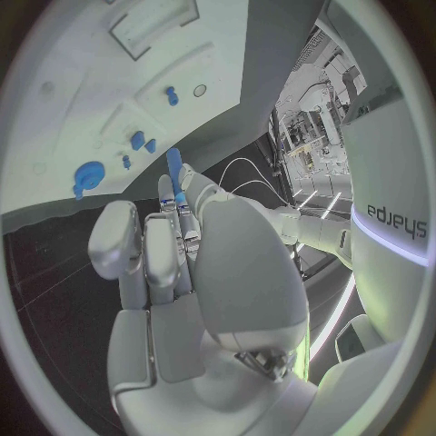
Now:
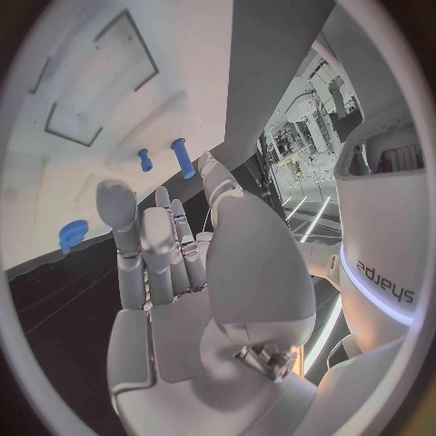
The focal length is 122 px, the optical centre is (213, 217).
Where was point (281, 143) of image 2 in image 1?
[293, 132]
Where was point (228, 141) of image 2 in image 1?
[242, 106]
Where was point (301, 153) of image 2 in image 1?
[313, 145]
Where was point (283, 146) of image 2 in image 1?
[296, 136]
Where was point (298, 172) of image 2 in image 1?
[310, 163]
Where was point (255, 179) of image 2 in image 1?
[267, 158]
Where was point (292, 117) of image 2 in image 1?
[306, 106]
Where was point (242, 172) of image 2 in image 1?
[253, 150]
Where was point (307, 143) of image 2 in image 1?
[320, 135]
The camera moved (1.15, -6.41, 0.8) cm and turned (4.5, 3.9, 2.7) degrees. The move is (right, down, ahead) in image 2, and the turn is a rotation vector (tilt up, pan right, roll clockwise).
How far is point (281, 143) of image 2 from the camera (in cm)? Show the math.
Match in image 1: (293, 132)
Lens distortion: too large to triangulate
Depth by eye ≈ 264.1 cm
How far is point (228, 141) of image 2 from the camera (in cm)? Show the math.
Match in image 1: (242, 106)
Lens distortion: too large to triangulate
Depth by eye ≈ 27.1 cm
